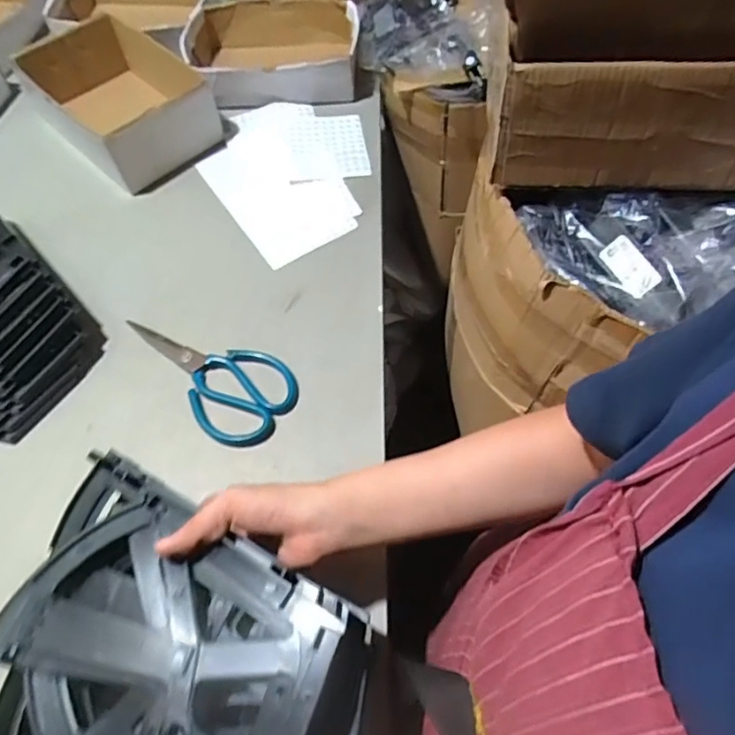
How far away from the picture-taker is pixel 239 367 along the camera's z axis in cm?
63.2

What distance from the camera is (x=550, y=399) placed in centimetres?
61.8

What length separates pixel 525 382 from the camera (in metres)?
0.63

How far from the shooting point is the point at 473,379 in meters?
0.72

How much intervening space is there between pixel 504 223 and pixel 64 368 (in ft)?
1.62

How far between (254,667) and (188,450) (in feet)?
0.84

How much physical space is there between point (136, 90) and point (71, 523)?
72.8 cm

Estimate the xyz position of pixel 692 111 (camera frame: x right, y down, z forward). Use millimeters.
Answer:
(279, -220, 496)

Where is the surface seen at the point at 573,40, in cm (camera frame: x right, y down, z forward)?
(18.3, -29.1, 51.3)

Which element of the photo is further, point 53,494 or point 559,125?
point 53,494

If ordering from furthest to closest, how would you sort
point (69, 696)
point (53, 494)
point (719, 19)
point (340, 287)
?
point (340, 287)
point (53, 494)
point (719, 19)
point (69, 696)

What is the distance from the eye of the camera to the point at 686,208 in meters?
0.57

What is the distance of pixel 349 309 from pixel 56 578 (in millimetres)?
388

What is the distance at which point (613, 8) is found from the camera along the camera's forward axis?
46.9 cm

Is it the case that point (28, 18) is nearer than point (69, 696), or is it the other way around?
point (69, 696)

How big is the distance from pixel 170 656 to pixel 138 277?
19.05 inches

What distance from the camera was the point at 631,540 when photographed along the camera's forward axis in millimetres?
209

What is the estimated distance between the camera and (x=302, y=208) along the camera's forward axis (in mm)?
755

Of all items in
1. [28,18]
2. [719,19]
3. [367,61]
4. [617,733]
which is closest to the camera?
[617,733]

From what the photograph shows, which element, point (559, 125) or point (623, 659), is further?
point (559, 125)

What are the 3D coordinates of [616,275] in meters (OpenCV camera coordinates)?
(0.243, -0.090, 0.564)

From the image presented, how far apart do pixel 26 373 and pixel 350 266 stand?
14.59 inches

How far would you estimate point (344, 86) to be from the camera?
2.798 ft
